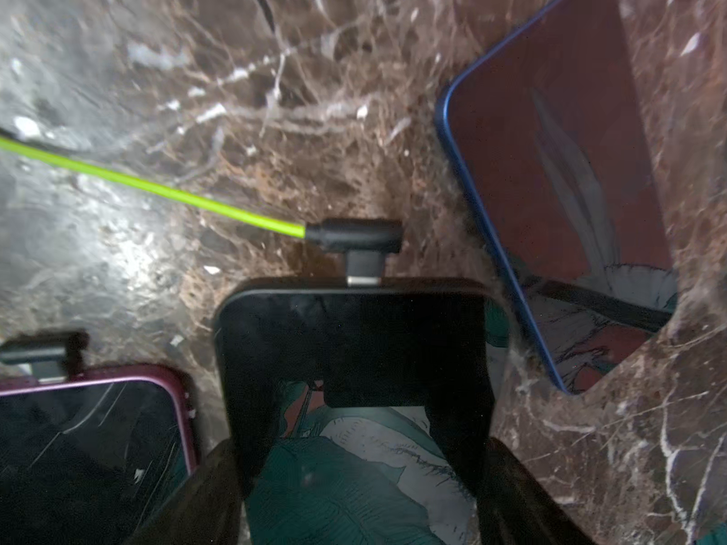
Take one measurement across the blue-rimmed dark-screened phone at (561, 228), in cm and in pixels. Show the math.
Real size ≈ 14.7 cm
Endpoints: (519, 29), (595, 384)
Size in the image = √((595 - 519)² + (384 - 29)²) = 363 px
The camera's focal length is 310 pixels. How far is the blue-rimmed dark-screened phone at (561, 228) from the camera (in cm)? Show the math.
Distance from the camera = focal length × real size / size in the image = 310 × 14.7 / 363 = 12.6 cm
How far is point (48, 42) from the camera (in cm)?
7.7
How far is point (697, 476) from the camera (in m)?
0.228
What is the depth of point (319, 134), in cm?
9.7
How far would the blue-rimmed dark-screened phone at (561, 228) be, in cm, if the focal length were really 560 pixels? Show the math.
Distance from the camera = focal length × real size / size in the image = 560 × 14.7 / 363 = 22.7 cm
